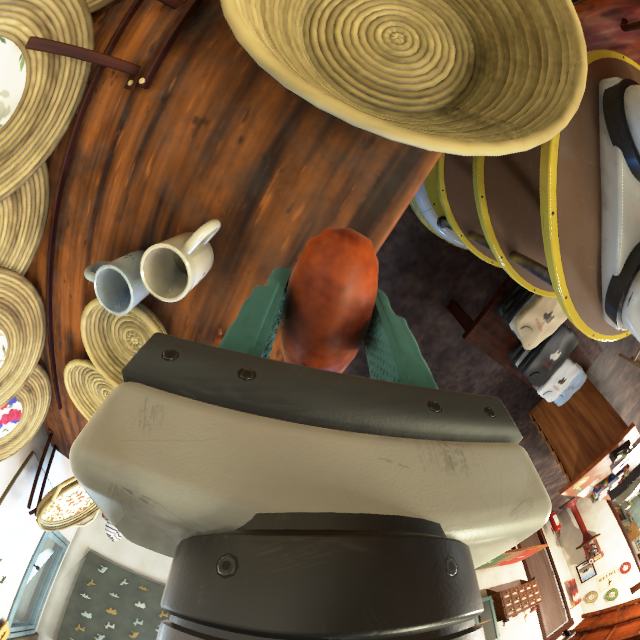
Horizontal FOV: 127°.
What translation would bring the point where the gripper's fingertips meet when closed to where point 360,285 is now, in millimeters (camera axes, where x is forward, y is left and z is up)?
(-53, -14, 0)

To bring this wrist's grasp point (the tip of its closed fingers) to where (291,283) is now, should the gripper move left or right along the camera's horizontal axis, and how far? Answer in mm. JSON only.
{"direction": "left", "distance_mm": 19}

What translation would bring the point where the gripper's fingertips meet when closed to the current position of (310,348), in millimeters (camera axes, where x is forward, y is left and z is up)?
(-42, 9, -30)

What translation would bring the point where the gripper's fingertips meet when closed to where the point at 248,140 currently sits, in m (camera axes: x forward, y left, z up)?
(0.074, 0.080, 0.173)

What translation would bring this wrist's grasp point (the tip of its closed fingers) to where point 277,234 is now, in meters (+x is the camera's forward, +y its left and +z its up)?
(0.122, 0.051, 0.078)

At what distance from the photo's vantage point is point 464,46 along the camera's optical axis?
0.577ft

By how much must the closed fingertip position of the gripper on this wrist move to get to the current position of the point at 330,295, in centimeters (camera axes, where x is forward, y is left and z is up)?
(-5.5, 0.0, -0.5)

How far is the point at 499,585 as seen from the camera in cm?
176.1

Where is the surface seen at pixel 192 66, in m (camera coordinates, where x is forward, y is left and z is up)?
(0.212, 0.142, 0.283)

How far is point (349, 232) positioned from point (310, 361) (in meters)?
0.068

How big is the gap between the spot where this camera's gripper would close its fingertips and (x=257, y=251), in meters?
0.164

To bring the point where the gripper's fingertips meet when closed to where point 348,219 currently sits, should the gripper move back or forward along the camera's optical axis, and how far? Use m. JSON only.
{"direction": "forward", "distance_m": 0.113}

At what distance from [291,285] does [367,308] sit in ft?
0.131

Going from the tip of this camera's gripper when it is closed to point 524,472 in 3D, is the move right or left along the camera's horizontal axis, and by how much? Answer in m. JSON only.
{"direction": "right", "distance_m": 0.047}

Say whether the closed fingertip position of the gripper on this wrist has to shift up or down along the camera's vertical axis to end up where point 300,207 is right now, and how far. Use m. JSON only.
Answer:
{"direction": "up", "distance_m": 0.104}

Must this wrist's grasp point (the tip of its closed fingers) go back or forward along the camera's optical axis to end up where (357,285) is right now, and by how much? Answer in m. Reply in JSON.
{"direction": "back", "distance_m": 0.054}

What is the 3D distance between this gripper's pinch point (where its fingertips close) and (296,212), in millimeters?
152

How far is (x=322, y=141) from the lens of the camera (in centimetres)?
25.9

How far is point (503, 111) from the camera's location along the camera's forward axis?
0.552ft
